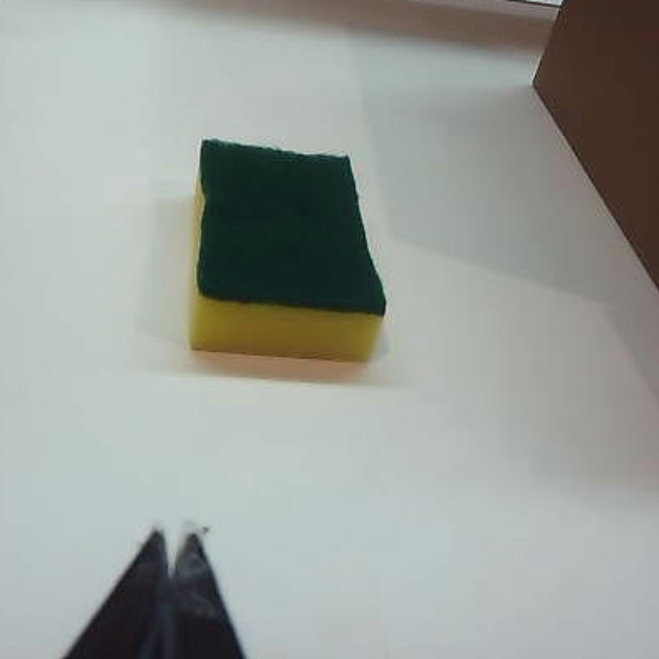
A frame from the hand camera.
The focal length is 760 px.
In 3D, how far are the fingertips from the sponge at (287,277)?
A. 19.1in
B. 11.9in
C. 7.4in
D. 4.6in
C.
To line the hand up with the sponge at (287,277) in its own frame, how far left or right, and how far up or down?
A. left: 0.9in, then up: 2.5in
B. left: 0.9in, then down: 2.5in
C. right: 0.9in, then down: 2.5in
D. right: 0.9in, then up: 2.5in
C.
